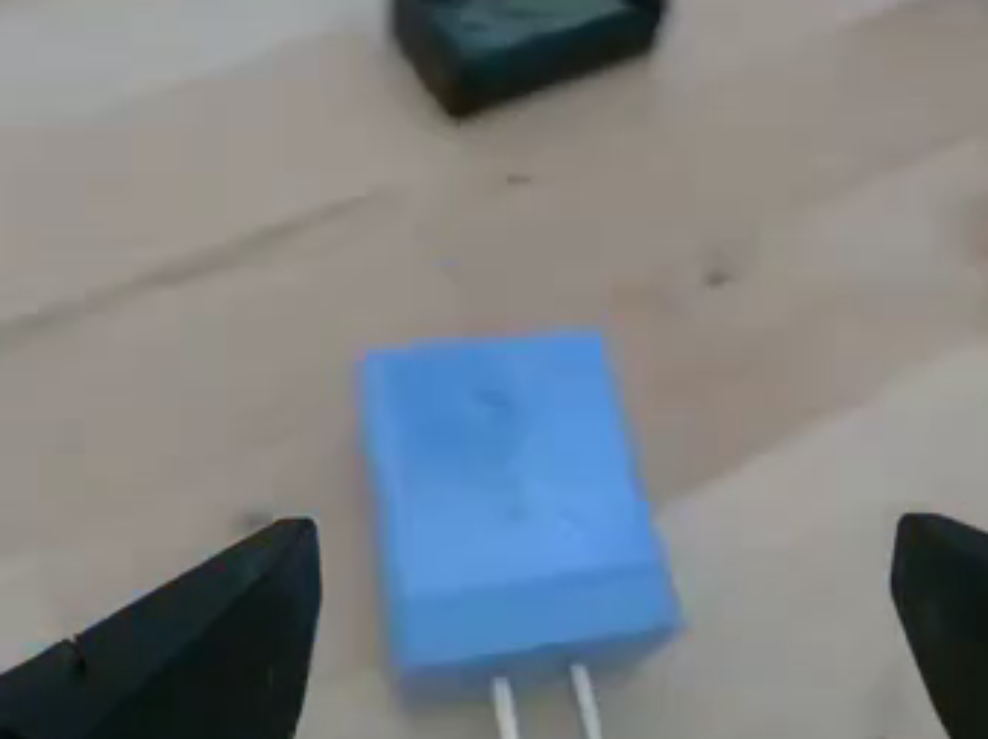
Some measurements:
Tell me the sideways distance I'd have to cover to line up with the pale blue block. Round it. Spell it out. one centimetre to the left
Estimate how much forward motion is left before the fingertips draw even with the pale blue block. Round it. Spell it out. five centimetres
